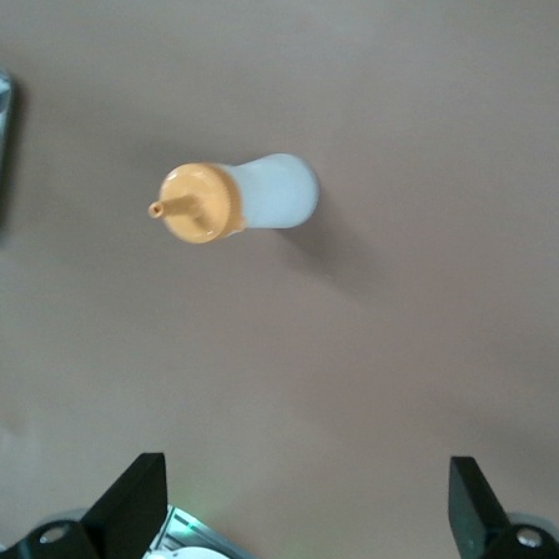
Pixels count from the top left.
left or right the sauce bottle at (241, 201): Left
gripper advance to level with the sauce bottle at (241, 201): 18 centimeters
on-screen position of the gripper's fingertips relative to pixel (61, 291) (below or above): Below
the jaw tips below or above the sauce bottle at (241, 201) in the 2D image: Below
